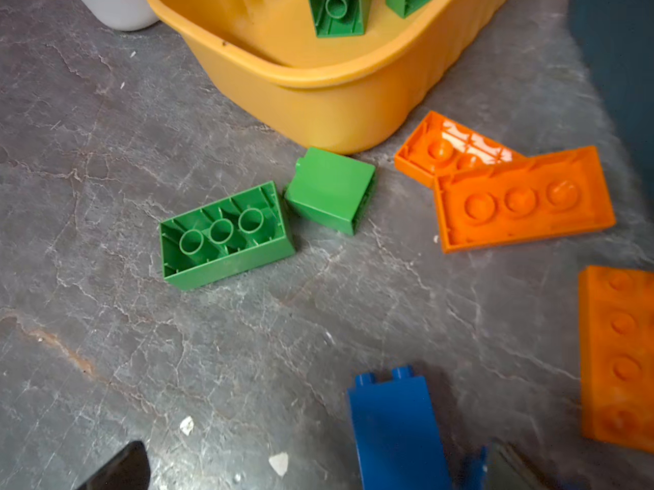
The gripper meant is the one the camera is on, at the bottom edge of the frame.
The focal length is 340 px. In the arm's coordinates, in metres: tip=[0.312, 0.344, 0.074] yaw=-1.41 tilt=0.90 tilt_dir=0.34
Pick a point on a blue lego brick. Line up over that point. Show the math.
Blue lego brick: pixel (393, 418)
Going straight down, the gripper lands at: (338, 450)
Gap right in the picture ≈ 0.025 m
Gap up in the picture ≈ 0.012 m
Picture right, in the arm's axes = (cos(yaw), sin(yaw)) = (cos(-1.41), sin(-1.41)) = (0.160, -0.987)
Picture up, in the arm's axes = (-sin(yaw), cos(yaw)) = (0.987, 0.160)
Move = gap right · picture right + gap up · picture up = 0.025 · (0.160, -0.987) + 0.012 · (0.987, 0.160) = (0.016, -0.023) m
New position = tip + move = (0.312, 0.344) + (0.016, -0.023) = (0.328, 0.321) m
Length of the move = √(0.016² + (-0.023)²) = 0.028 m
Lined up to begin with (within 0.02 m)? 0.028 ≥ 0.02, so no
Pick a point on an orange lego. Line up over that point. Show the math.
Orange lego: pixel (637, 369)
Going straight down, the gripper lands at: (338, 450)
Gap right in the picture ≈ 0.113 m
Gap up in the picture ≈ 0.025 m
Picture right, in the arm's axes = (cos(yaw), sin(yaw)) = (cos(-1.41), sin(-1.41)) = (0.160, -0.987)
Picture up, in the arm's axes = (-sin(yaw), cos(yaw)) = (0.987, 0.160)
Move = gap right · picture right + gap up · picture up = 0.113 · (0.160, -0.987) + 0.025 · (0.987, 0.160) = (0.043, -0.108) m
New position = tip + move = (0.312, 0.344) + (0.043, -0.108) = (0.355, 0.236) m
Length of the move = √(0.043² + (-0.108)²) = 0.116 m
Lined up to begin with (within 0.02 m)? 0.116 ≥ 0.02, so no
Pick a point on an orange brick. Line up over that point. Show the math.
Orange brick: pixel (444, 148)
Going straight down, the gripper lands at: (338, 450)
Gap right in the picture ≈ 0.062 m
Gap up in the picture ≈ 0.129 m
Picture right, in the arm's axes = (cos(yaw), sin(yaw)) = (cos(-1.41), sin(-1.41)) = (0.160, -0.987)
Picture up, in the arm's axes = (-sin(yaw), cos(yaw)) = (0.987, 0.160)
Move = gap right · picture right + gap up · picture up = 0.062 · (0.160, -0.987) + 0.129 · (0.987, 0.160) = (0.137, -0.041) m
New position = tip + move = (0.312, 0.344) + (0.137, -0.041) = (0.449, 0.303) m
Length of the move = √(0.137² + (-0.041)²) = 0.143 m
Lined up to begin with (within 0.02 m)? 0.143 ≥ 0.02, so no
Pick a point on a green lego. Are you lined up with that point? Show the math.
Green lego: pixel (226, 237)
Going straight down, the gripper lands at: (338, 450)
Gap right in the picture ≈ -0.052 m
Gap up in the picture ≈ 0.094 m
Picture right, in the arm's axes = (cos(yaw), sin(yaw)) = (cos(-1.41), sin(-1.41)) = (0.160, -0.987)
Picture up, in the arm's axes = (-sin(yaw), cos(yaw)) = (0.987, 0.160)
Move = gap right · picture right + gap up · picture up = -0.052 · (0.160, -0.987) + 0.094 · (0.987, 0.160) = (0.084, 0.066) m
New position = tip + move = (0.312, 0.344) + (0.084, 0.066) = (0.396, 0.410) m
Length of the move = √(0.084² + 0.066²) = 0.107 m
Lined up (within 0.02 m)? 0.107 ≥ 0.02, so no
